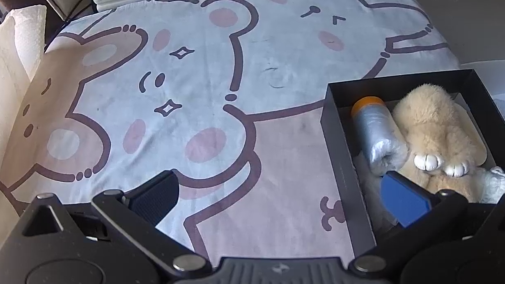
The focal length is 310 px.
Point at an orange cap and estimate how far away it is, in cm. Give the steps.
Pixel: (370, 100)
Edge pixels: (351, 109), (380, 98)
Size in pixels = √((380 − 351)² + (109 − 98)²) = 31 px
Real size ≈ 3.5 cm
Distance from the camera = focal length × real size / size in pixels = 310 × 3.5 / 31 = 35.0 cm
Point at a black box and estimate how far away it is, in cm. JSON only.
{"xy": [338, 129], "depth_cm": 29.2}
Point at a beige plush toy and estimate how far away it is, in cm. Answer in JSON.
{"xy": [441, 150], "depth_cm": 25.9}
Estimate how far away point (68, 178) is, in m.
0.318
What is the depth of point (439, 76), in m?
0.336
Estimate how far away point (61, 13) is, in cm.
50.0
